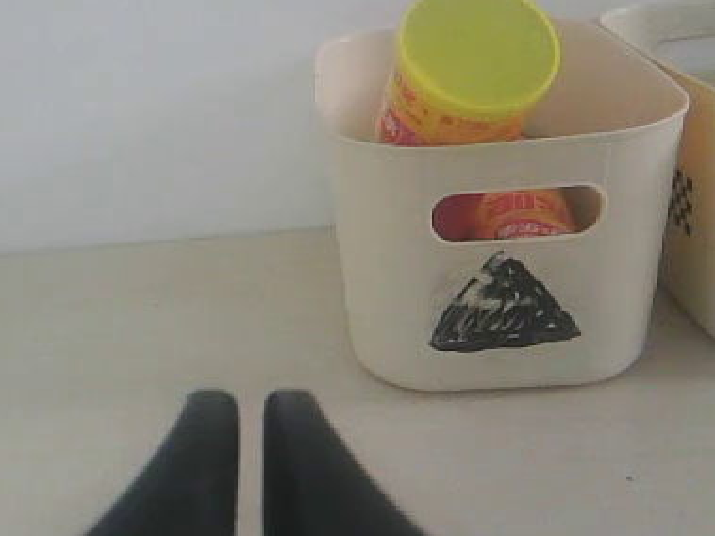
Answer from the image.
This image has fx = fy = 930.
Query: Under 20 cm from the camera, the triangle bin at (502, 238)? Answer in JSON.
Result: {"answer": false}
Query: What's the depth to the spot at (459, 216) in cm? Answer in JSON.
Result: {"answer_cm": 46.3}
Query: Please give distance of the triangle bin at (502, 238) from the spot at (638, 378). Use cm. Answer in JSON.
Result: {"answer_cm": 11.2}
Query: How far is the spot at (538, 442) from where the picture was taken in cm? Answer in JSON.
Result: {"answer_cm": 45.3}
